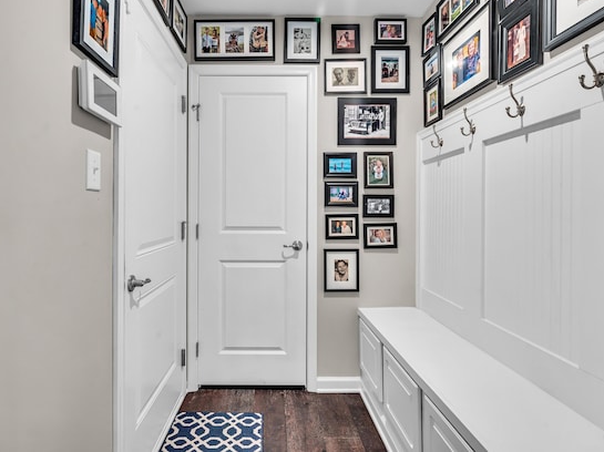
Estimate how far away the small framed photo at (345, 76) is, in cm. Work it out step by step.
Edges: (324, 76), (366, 76)
Real span ≈ 27.8 cm
Apparent span = 366 - 324 = 42 px
Focal length ≈ 380 px
Distance = focal length × real span / apparent span = 380 × 27.8 / 42 = 251.5 cm
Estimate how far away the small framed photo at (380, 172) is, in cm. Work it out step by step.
Edges: (378, 151), (378, 188)
Real span ≈ 23.8 cm
Apparent span = 188 - 151 = 37 px
Distance = focal length × real span / apparent span = 380 × 23.8 / 37 = 244.4 cm
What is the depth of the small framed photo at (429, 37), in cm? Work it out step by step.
Edges: (434, 12), (423, 56)
Real span ≈ 28.3 cm
Apparent span = √((434 - 423)² + (56 - 12)²) = 45 px
Distance = focal length × real span / apparent span = 380 × 28.3 / 45 = 239.0 cm
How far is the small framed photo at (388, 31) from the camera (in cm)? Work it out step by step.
Edges: (374, 31), (406, 31)
Real span ≈ 21.4 cm
Apparent span = 406 - 374 = 32 px
Distance = focal length × real span / apparent span = 380 × 21.4 / 32 = 254.1 cm
